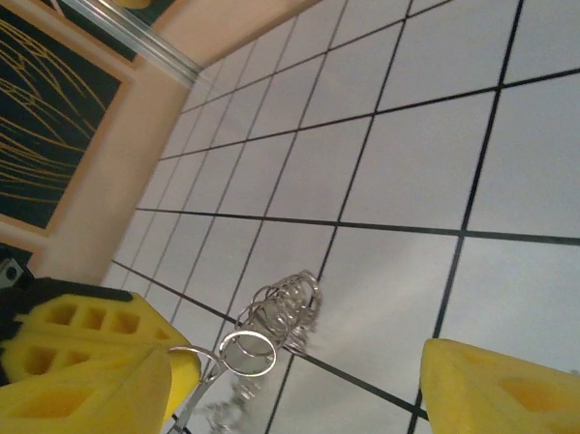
From the camera's viewpoint, the closer of point 487,130 and point 184,18 is point 487,130.
Point 17,241 sits deeper in the scene than point 388,201, by 0.360 metres.
In camera coordinates, point 75,132 has a depth of 0.680 metres.
In the comparison between point 449,29 and point 334,110, the closer to the camera is point 449,29.
